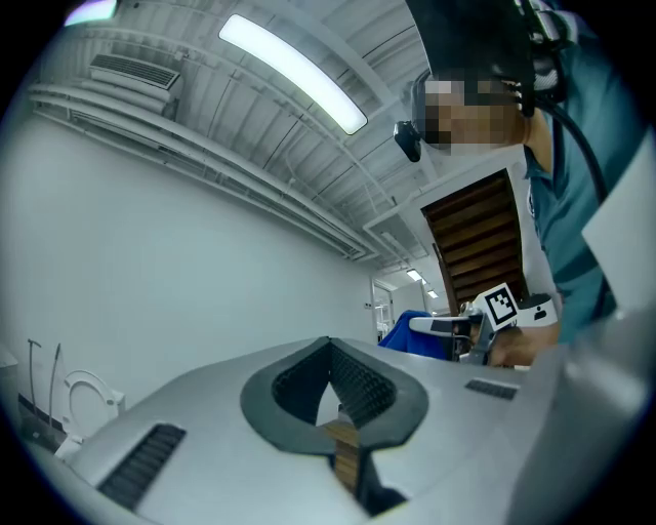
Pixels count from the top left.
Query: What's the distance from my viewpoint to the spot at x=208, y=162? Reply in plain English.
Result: In camera coordinates, the spot at x=208, y=162 has a depth of 1.05 m.
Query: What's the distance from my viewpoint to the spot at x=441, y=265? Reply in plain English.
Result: In camera coordinates, the spot at x=441, y=265 has a depth of 2.88 m.
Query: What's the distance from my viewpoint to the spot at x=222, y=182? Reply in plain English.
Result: In camera coordinates, the spot at x=222, y=182 has a depth of 1.39 m.
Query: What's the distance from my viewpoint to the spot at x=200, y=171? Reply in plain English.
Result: In camera coordinates, the spot at x=200, y=171 has a depth of 1.25 m.
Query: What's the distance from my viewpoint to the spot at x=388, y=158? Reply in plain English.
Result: In camera coordinates, the spot at x=388, y=158 has a depth of 1.45 m.
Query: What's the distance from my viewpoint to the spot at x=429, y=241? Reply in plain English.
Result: In camera coordinates, the spot at x=429, y=241 has a depth of 2.39 m.
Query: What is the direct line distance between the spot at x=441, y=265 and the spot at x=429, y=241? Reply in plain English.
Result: The spot at x=441, y=265 and the spot at x=429, y=241 are 0.91 m apart.
